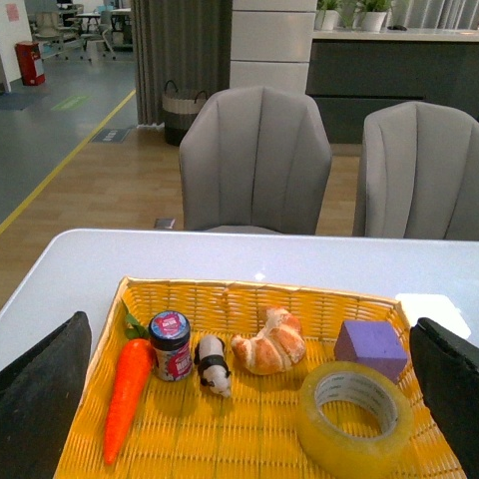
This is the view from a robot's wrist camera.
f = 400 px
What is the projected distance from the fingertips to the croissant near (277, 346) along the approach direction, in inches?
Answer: Approximately 10.9 in
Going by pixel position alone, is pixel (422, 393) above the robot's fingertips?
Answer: No
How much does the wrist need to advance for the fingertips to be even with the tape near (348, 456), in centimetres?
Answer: Approximately 14.5 cm
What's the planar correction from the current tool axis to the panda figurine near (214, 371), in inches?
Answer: Left: 0.1 in / down: 11.1 in
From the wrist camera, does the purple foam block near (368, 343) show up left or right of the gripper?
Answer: Right
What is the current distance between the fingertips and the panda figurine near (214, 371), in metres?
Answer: Approximately 0.373 m
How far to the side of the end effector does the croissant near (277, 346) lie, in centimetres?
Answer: Right: 7.4 cm
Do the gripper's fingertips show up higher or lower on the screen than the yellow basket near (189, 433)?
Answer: Higher
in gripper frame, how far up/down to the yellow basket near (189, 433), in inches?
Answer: Down: 12.7 in
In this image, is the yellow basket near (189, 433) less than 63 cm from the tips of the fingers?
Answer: Yes
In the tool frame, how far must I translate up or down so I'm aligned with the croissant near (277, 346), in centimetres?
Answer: Down: 27.6 cm
